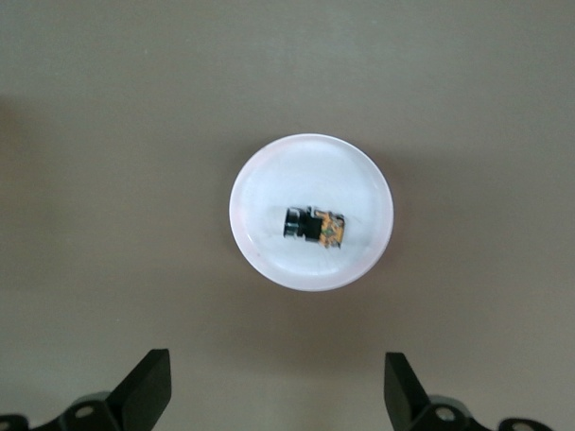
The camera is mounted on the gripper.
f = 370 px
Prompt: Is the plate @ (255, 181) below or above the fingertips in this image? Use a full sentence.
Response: The plate @ (255, 181) appears above the fingertips in the image.

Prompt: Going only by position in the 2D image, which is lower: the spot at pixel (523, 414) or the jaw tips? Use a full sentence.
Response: In the 2D image, the spot at pixel (523, 414) appears lower than the jaw tips.

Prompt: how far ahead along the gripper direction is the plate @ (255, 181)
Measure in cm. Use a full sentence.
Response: The remaining forward travel before the fingers are even with the plate @ (255, 181) is 26.4cm.

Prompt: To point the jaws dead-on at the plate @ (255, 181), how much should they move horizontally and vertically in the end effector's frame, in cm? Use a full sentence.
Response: Depth aside, aligning with the plate @ (255, 181) needs a move of 4.3cm to the left and 8.4cm up.

